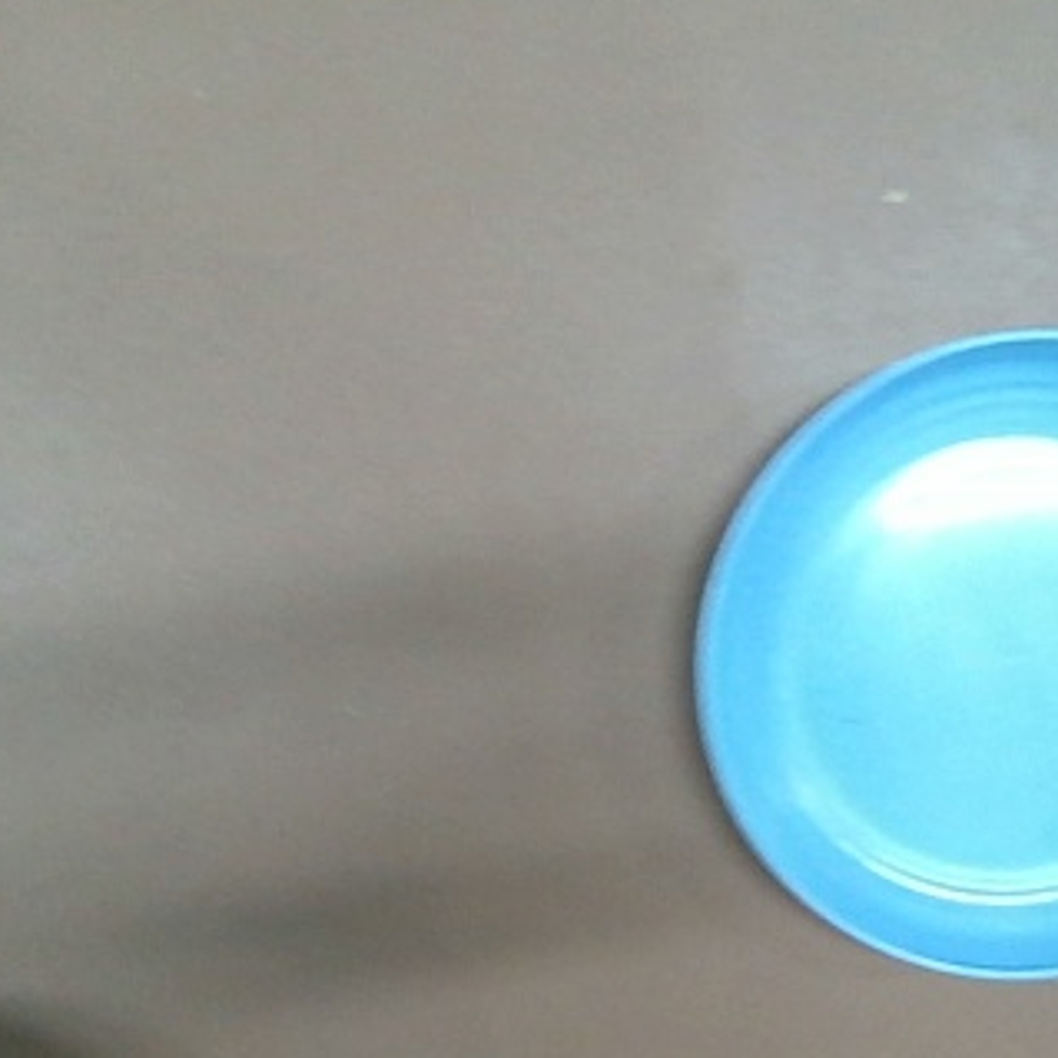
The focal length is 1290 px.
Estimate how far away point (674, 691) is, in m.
0.410
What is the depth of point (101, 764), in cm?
41.7
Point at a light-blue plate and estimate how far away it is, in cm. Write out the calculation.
Location: (1033, 635)
Edges: (1031, 333), (1031, 976)
Span in the image = 976 − 333 = 643 px
Physical span ≈ 19.7 cm
Distance = focal length × physical span ÷ span in the image = 1290 × 19.7 ÷ 643 = 39.5 cm
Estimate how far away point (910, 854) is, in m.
0.412
